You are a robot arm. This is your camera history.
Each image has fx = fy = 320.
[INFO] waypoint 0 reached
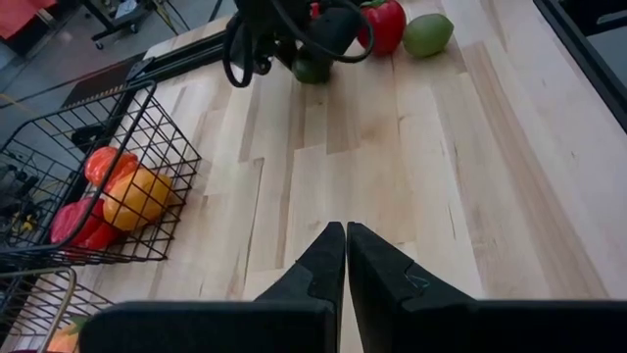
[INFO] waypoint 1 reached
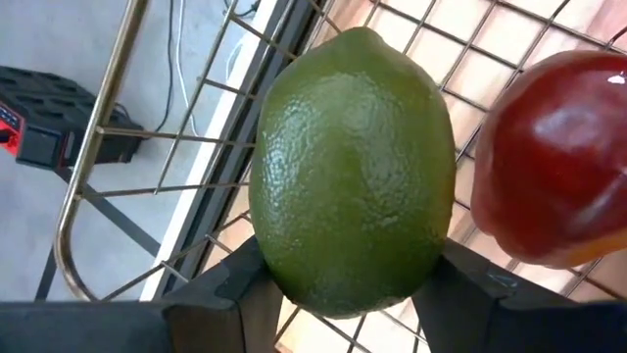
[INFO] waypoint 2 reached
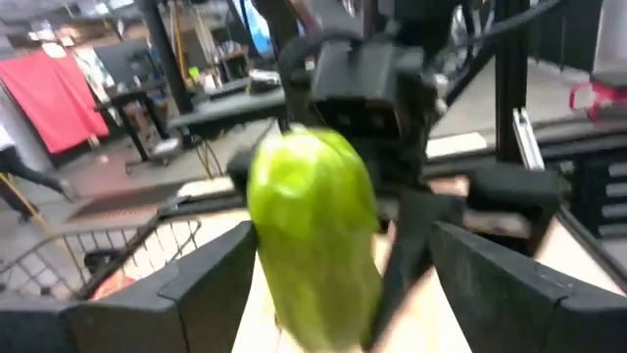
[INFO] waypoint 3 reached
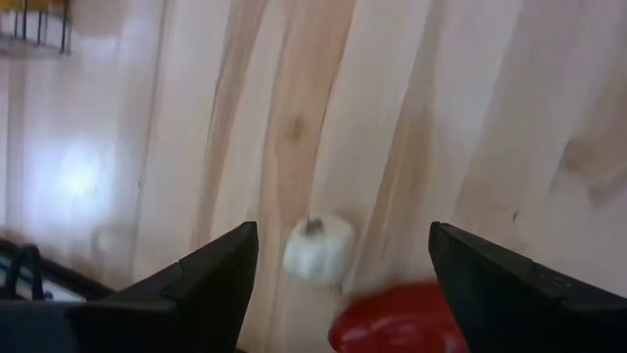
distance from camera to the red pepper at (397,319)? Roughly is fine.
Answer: 0.18 meters
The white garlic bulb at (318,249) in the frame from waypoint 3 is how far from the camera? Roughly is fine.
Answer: 0.18 meters
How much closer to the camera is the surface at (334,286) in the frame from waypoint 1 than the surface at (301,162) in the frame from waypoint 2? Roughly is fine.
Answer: 0.03 meters
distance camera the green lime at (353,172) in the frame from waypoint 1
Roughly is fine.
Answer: 0.07 meters
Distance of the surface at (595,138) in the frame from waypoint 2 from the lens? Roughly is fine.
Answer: 0.55 meters
